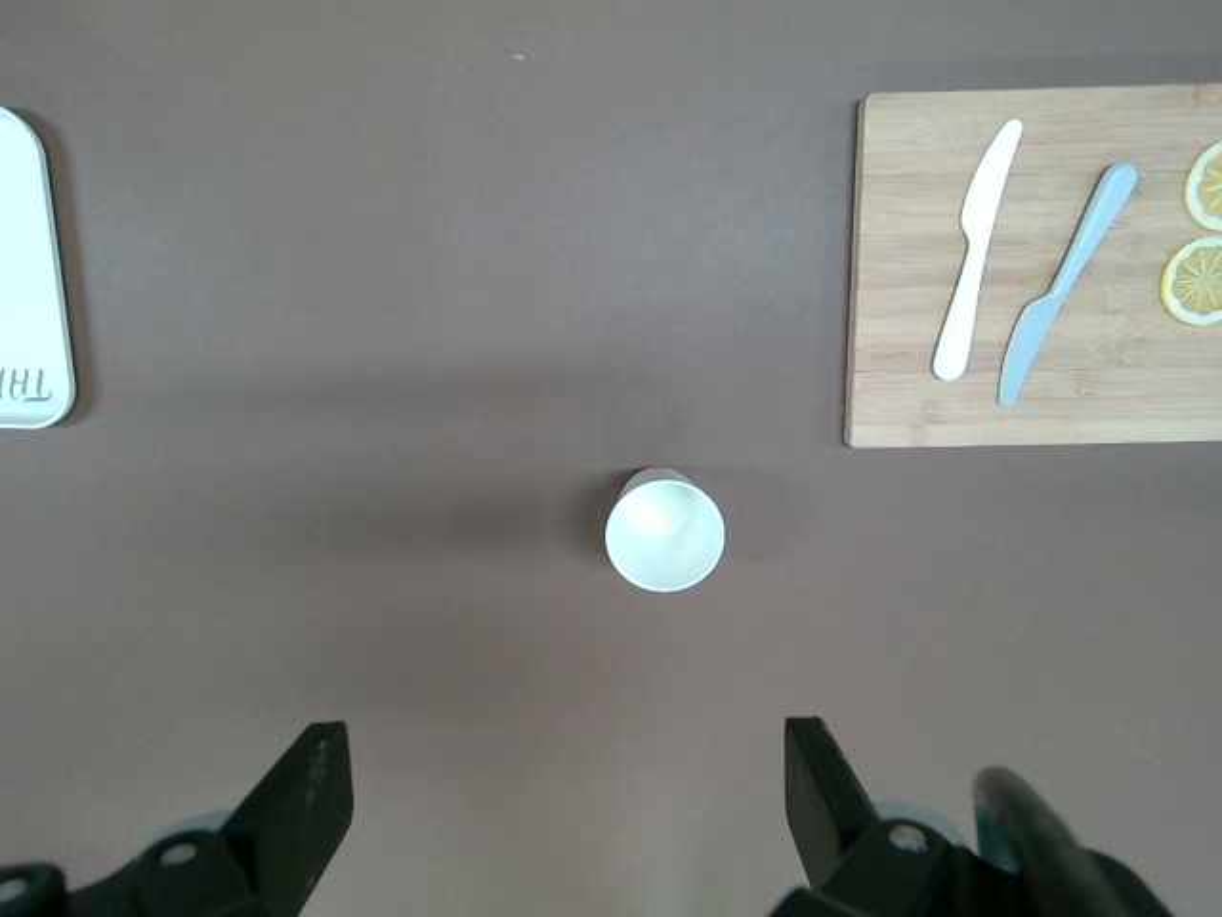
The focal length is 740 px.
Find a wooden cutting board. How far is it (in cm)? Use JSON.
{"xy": [1121, 373], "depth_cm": 52.3}
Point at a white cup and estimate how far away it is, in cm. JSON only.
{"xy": [663, 526], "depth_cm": 55.0}
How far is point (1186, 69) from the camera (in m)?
0.493
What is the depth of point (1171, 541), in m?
0.565
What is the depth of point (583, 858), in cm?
62.9
